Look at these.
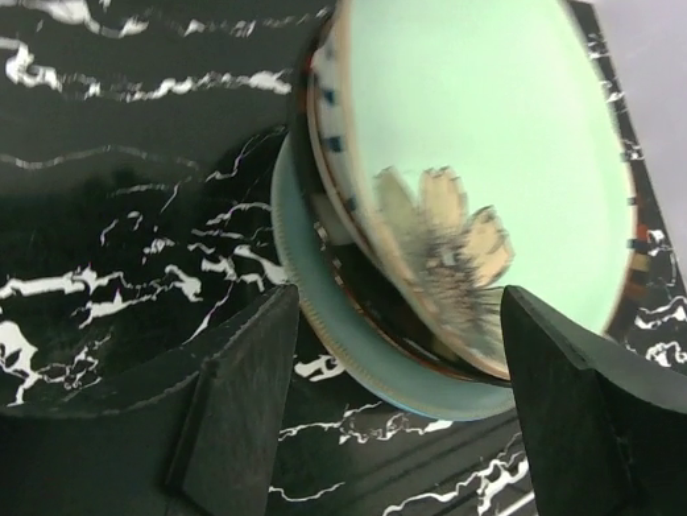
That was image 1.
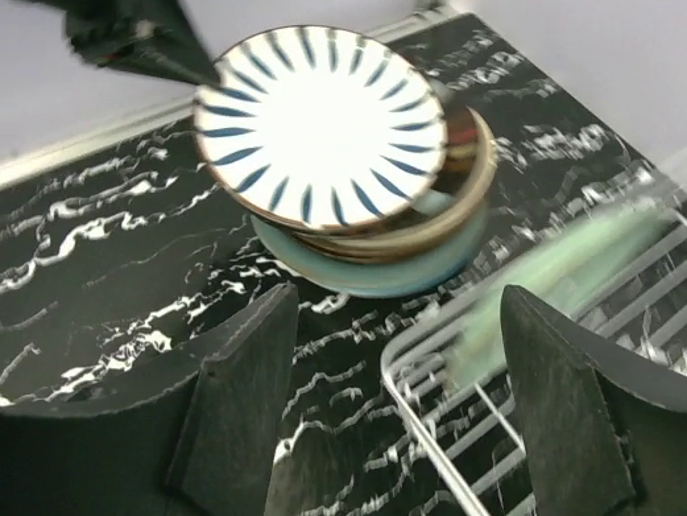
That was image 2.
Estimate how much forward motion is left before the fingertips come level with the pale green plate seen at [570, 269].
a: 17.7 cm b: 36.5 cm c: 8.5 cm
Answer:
c
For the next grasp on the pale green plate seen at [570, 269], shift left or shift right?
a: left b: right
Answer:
b
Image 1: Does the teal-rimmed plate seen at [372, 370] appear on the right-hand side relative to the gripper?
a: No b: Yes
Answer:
a
